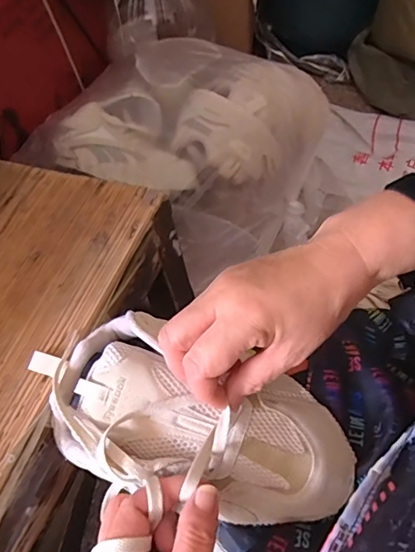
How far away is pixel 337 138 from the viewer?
114.3cm

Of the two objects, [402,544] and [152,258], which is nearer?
[402,544]

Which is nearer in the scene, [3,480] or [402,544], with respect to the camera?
[402,544]

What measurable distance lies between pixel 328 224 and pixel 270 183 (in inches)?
14.69

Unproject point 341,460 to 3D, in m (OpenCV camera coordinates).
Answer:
(0.094, 0.128, 0.319)

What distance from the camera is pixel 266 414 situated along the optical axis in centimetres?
33.2

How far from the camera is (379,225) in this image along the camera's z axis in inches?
11.43

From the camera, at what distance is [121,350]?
1.127ft

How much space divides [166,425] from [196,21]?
34.56 inches

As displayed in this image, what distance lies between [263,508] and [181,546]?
0.333 ft

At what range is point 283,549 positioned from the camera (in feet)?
1.014

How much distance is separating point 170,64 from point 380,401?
57.8 cm

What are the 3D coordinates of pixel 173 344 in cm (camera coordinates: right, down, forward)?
(-2.1, 4.2, 28.5)

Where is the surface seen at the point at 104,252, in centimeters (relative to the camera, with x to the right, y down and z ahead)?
(-9.5, -2.2, 42.8)

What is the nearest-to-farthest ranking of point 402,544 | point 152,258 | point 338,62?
point 402,544 → point 152,258 → point 338,62

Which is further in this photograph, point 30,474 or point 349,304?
point 30,474

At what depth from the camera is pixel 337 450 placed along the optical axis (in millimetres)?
321

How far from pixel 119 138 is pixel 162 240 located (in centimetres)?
21.5

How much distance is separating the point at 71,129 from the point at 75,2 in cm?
37.9

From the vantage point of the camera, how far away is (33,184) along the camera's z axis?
19.04 inches

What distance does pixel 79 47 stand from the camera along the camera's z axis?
0.894 m

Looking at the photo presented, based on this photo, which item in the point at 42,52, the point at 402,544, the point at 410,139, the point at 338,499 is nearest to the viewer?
the point at 402,544

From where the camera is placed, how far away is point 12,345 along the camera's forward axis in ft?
1.265
